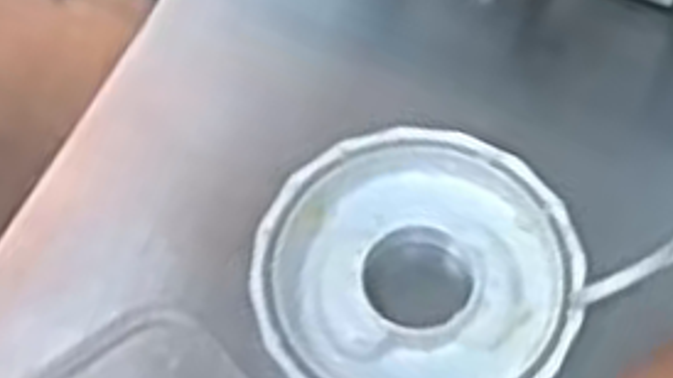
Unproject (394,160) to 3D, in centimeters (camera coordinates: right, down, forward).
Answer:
(2.3, -1.1, 65.8)

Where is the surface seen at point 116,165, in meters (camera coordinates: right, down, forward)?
(-0.089, -0.010, 0.684)

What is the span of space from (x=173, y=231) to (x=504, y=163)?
135 millimetres

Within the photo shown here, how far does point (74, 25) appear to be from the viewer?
747 mm

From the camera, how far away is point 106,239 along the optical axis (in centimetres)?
66.5

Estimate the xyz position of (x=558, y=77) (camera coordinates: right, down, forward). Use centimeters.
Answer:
(9.7, -4.8, 72.0)

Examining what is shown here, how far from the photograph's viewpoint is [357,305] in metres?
0.63

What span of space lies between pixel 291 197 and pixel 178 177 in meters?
0.06

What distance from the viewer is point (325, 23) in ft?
2.37

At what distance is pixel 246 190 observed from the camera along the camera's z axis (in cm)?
68.8

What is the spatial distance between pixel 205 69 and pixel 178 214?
71mm

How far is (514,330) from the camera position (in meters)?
0.63

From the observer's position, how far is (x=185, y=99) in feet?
2.31

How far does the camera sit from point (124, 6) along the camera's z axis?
75.7cm

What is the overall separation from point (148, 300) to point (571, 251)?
16.3cm

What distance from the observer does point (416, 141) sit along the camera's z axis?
25.97 inches
